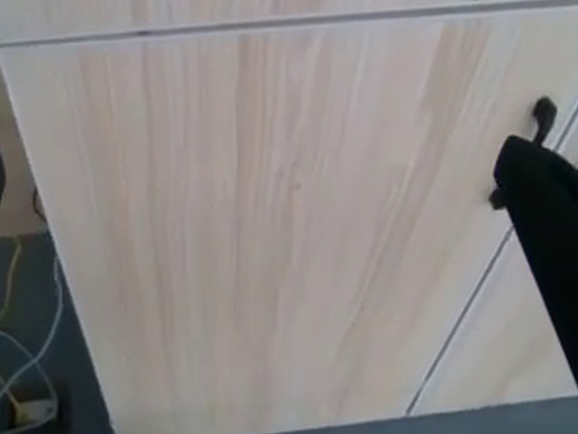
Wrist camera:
Which one is more distant from the lens: pixel (563,22) or pixel (162,355)? Answer in a sentence. Answer: Pixel (162,355) is farther.
How far into the scene is pixel (253,113), counting from the camera? Tell me briefly. Answer: Depth: 50.0 centimetres.
Depth estimate for pixel (20,269), please. Tell me briefly. Answer: Close to 115.1 centimetres.
How far is pixel (248,36) from me, looking through this camera? Tell me briefly. Answer: Roughly 43.8 centimetres.
How far does the camera sit from pixel (269,111)? Answer in a sentence. Answer: It's 50.2 centimetres away.
What's the depth of pixel (267,146) in this frame? Tell me briefly. Answer: Roughly 53.5 centimetres from the viewpoint.
Give the 3D distance separating pixel (253,113) and pixel (248,36). Tell me briefly. Answer: About 7.6 centimetres apart.
